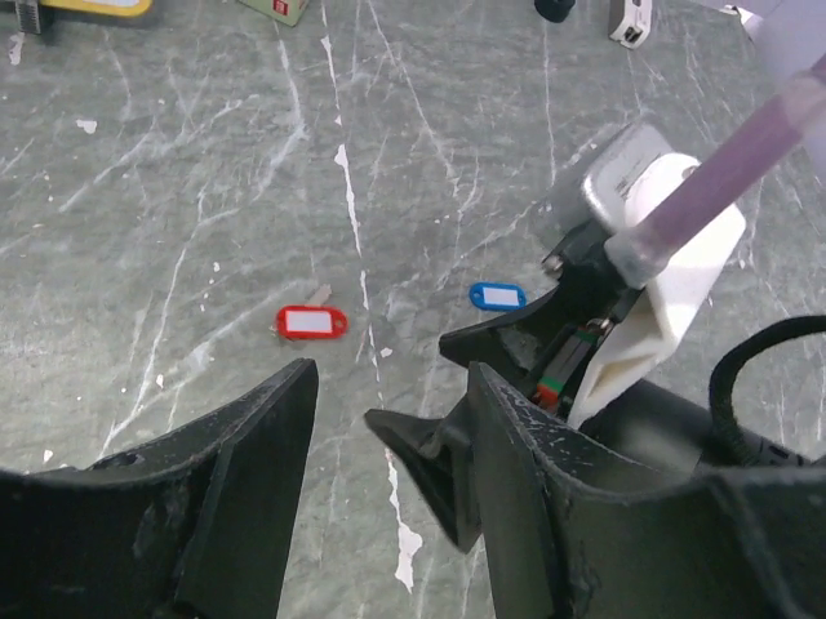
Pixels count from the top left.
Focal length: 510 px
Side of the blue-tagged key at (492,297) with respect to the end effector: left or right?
right
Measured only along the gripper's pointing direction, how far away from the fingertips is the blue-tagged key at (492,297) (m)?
0.184 m
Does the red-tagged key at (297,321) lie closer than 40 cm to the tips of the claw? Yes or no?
yes
